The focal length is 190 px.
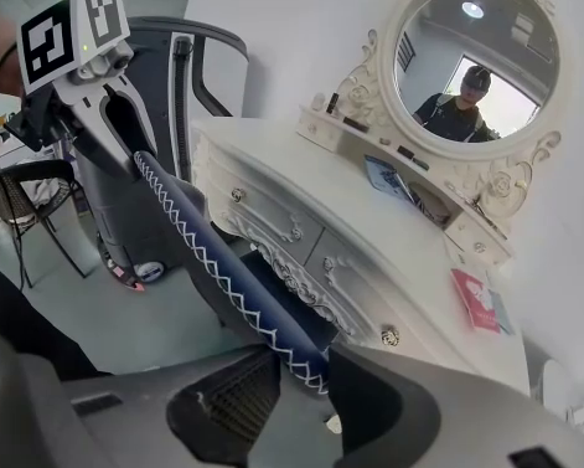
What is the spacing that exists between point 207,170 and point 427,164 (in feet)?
2.015

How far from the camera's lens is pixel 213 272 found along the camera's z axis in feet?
0.354

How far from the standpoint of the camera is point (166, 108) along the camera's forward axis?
508 millimetres

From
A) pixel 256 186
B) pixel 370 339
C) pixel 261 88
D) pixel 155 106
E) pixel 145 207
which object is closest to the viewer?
pixel 370 339

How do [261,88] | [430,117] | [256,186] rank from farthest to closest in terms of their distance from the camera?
1. [261,88]
2. [430,117]
3. [256,186]

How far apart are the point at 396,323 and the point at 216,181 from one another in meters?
0.494

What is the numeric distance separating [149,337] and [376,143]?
3.673ft

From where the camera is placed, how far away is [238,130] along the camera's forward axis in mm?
472

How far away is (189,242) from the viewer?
4.49 inches

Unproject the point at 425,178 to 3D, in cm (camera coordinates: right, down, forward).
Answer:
(32.6, -14.5, 39.6)

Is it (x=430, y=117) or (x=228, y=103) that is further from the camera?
(x=228, y=103)

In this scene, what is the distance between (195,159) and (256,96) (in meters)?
0.498

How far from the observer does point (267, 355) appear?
3.34 inches

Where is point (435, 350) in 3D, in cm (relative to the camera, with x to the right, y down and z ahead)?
(21.3, 16.8, 20.0)

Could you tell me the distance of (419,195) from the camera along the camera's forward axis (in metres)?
0.453

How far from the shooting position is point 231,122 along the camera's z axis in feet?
1.709

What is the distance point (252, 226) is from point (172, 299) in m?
0.698

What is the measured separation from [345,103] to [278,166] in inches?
16.24

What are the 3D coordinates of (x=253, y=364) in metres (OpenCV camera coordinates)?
(-0.018, 0.058, 0.072)

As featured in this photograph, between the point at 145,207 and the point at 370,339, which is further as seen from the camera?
the point at 145,207

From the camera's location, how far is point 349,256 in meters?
0.293

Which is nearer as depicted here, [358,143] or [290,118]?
[358,143]

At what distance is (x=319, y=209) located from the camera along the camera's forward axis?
0.975 feet
